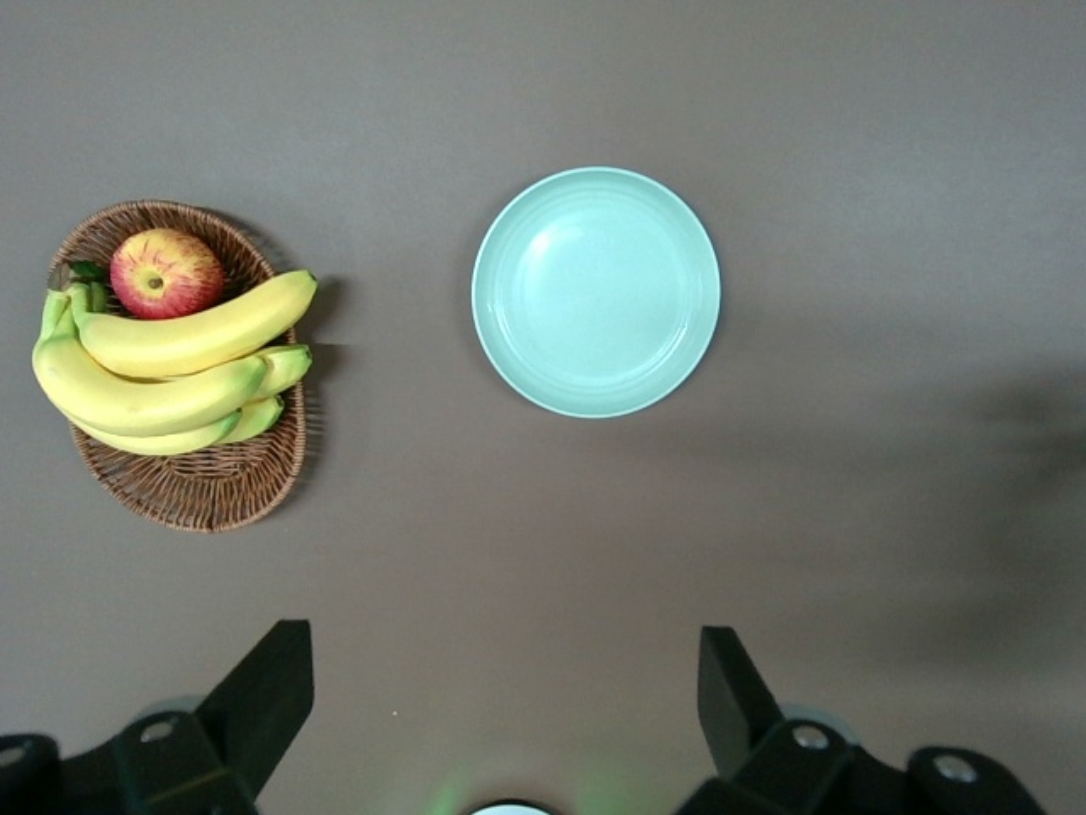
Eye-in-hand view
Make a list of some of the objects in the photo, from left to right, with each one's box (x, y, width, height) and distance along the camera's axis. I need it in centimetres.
- yellow banana: [32, 307, 234, 129]; 47.7 cm
- brown wicker basket: [51, 200, 254, 333]; 59.0 cm
- yellow banana: [68, 409, 175, 48]; 49.7 cm
- yellow banana: [70, 270, 247, 107]; 48.5 cm
- red apple: [110, 228, 114, 91]; 48.5 cm
- yellow banana: [216, 396, 67, 49]; 52.8 cm
- yellow banana: [251, 345, 61, 56]; 50.8 cm
- turquoise plate: [472, 166, 249, 252]; 54.7 cm

